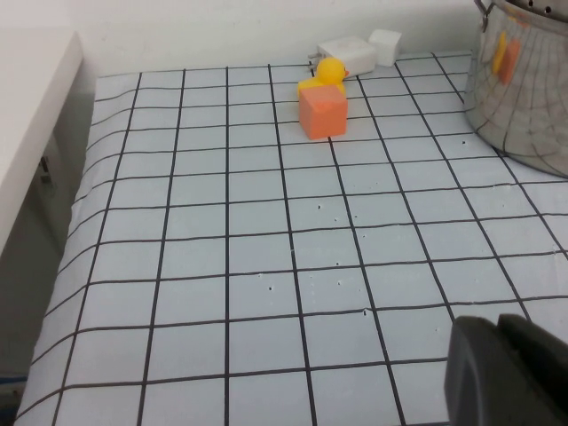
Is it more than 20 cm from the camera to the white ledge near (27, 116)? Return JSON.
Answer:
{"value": true}
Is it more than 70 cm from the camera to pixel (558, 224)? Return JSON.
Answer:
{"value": false}
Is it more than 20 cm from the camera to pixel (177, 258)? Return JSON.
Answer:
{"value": true}
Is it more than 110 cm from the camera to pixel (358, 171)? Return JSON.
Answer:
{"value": false}
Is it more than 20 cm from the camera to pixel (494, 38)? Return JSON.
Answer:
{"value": true}
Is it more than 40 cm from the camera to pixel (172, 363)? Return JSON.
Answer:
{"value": false}
